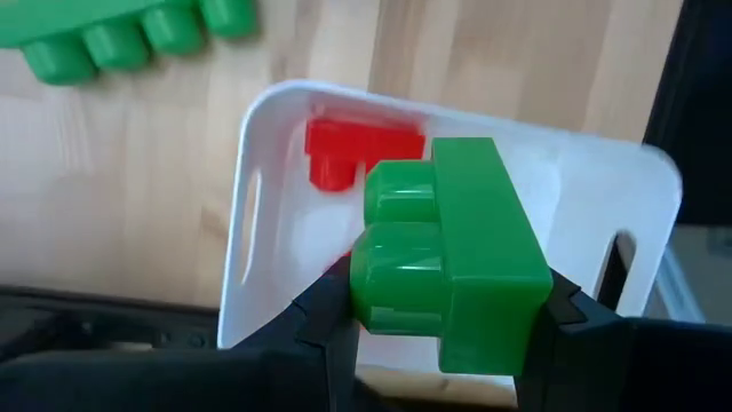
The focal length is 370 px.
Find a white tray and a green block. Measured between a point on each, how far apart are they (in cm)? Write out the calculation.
White tray: pixel (598, 184), depth ~ 20.8 cm
Green block: pixel (451, 275), depth ~ 7.1 cm
Gap across the image ~ 11.7 cm
Depth gap = 20.8 - 7.1 = 13.7 cm
Total distance = sqrt(gap across the image**2 + depth gap**2) = sqrt(11.7**2 + 13.7**2) = 18.0 cm
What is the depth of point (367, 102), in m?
0.162
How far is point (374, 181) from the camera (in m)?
0.103
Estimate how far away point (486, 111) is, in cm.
23.5
